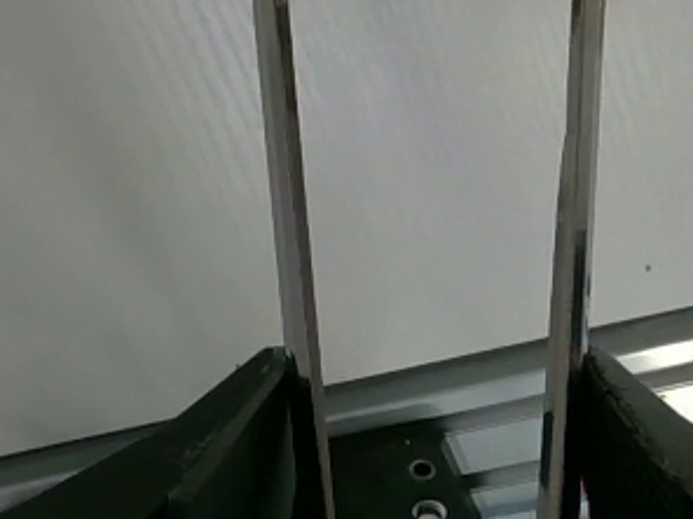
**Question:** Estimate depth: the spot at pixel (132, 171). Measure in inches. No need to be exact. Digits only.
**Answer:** 12

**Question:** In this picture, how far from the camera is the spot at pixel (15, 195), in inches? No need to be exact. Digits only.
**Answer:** 12

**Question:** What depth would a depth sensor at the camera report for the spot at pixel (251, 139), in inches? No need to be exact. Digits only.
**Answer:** 11

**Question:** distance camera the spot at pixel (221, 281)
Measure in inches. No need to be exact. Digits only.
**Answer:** 13

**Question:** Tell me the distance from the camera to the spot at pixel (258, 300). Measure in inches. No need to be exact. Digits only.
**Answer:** 13

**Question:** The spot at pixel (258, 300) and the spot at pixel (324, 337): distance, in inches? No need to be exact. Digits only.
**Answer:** 1

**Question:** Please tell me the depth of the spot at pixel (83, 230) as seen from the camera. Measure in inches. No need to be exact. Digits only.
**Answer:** 13

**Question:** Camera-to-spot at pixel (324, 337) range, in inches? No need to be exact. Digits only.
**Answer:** 13

